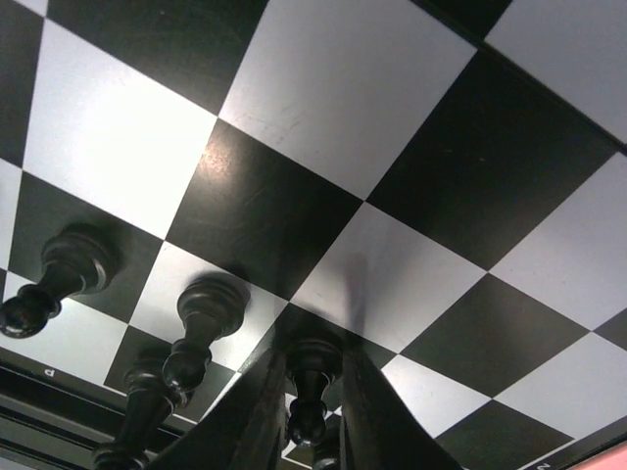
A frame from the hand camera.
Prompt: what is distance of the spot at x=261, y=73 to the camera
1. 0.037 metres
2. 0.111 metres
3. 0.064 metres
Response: 3. 0.064 metres

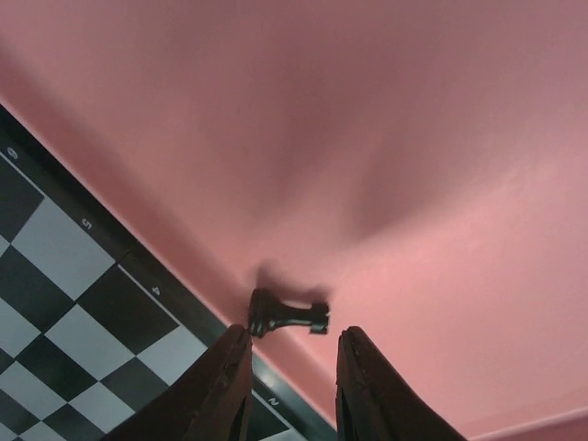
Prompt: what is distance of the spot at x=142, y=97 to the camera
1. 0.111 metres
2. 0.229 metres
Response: 1. 0.111 metres

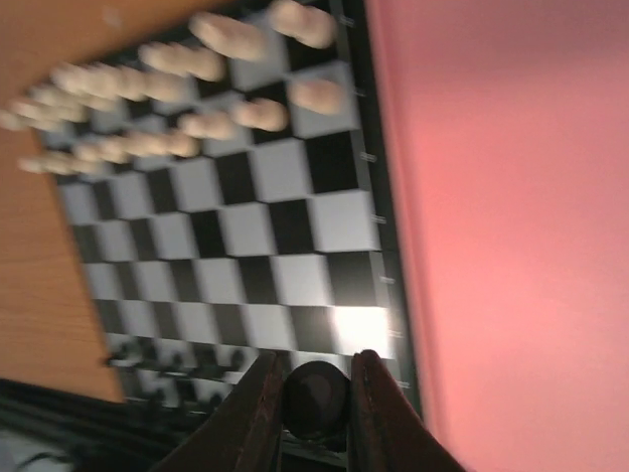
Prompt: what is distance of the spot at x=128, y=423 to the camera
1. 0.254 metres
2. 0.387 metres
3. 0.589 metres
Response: 2. 0.387 metres

